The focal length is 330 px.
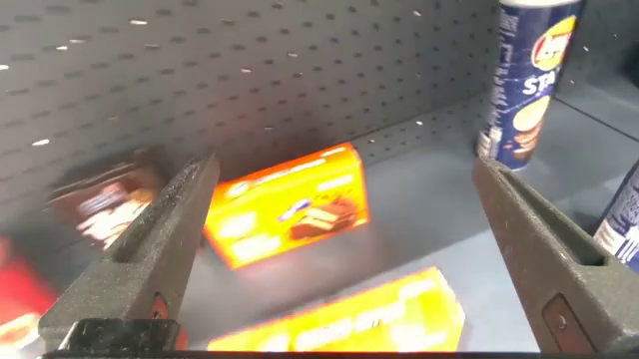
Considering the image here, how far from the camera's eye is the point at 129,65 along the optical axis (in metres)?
0.29

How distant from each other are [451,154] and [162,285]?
1.442 ft

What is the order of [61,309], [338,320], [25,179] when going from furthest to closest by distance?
[25,179] > [338,320] > [61,309]

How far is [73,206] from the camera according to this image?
302mm

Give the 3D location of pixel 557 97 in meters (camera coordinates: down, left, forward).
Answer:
(-0.130, -0.347, 0.483)

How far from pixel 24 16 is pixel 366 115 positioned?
0.34 m

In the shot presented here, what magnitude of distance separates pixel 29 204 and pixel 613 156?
26.06 inches

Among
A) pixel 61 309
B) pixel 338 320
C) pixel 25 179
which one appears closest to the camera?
pixel 61 309

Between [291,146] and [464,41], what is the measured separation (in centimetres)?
25.1

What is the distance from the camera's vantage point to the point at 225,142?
0.37 m

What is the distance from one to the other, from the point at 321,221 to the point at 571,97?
0.41m

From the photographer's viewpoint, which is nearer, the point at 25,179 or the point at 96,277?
the point at 96,277

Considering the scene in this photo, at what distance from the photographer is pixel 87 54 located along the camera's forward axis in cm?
27.7

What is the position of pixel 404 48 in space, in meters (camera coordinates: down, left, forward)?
(-0.160, -0.097, 0.383)

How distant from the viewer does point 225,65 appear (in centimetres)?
32.3

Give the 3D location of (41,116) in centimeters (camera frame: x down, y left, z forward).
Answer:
(-6.2, 25.3, 29.2)

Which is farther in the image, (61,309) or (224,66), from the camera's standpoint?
(224,66)

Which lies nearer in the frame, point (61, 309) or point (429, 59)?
point (61, 309)

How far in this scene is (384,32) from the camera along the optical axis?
14.30 inches

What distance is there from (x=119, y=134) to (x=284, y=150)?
0.577ft

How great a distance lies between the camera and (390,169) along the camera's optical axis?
1.481 ft

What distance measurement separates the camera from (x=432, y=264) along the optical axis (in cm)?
34.1

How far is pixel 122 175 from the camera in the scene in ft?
1.00
